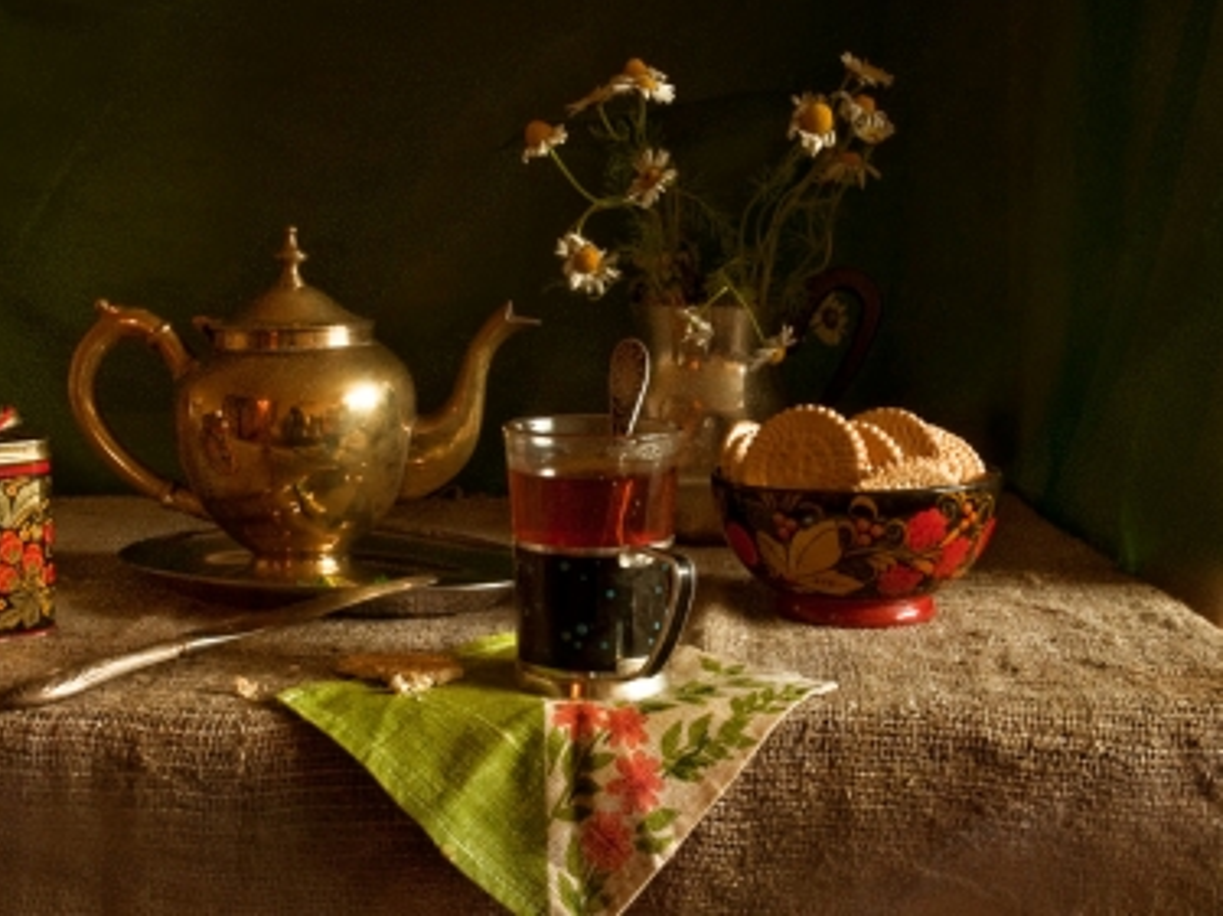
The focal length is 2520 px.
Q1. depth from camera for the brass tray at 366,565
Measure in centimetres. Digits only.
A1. 128.1

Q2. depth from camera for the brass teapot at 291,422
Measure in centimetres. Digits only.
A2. 119.6

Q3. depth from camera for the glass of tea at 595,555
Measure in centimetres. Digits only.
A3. 104.4

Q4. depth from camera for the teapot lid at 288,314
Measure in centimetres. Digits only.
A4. 122.4

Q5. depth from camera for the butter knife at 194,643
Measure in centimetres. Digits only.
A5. 109.8

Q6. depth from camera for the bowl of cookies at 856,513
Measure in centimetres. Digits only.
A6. 112.0

